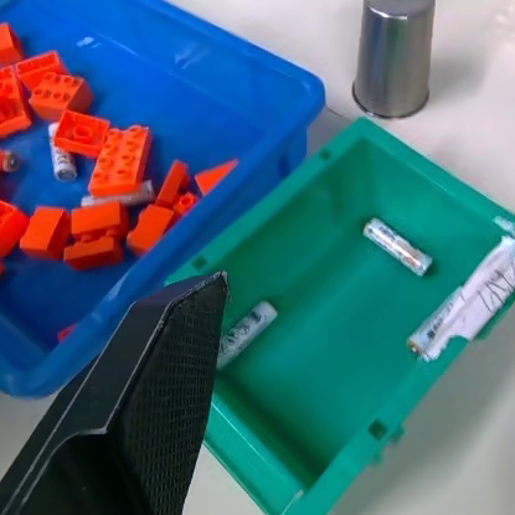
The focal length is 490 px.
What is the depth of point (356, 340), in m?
0.271
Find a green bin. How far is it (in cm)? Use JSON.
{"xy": [302, 504], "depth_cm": 19.2}
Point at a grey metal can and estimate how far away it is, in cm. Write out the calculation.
Location: (394, 45)
Edge pixels: (360, 44), (431, 49)
Size in pixels = sqrt((431 - 360)^2 + (49 - 44)^2) = 71 px
Real size: about 4.9 cm
Depth = focal length * real size / size in pixels = 490 * 4.9 / 71 = 33.8 cm
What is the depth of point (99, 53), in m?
0.385
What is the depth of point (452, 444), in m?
0.247
